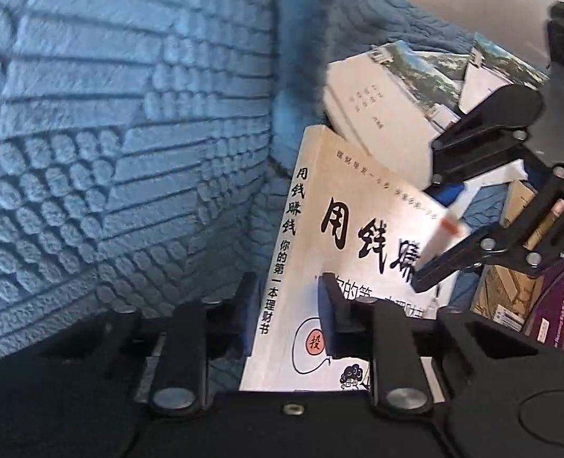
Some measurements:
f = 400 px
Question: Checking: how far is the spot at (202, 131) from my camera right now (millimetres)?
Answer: Somewhere near 206 mm.

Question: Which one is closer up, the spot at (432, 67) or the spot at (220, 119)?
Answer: Should be the spot at (220, 119).

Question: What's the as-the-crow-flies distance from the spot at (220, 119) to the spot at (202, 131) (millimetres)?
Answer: Close to 14 mm.

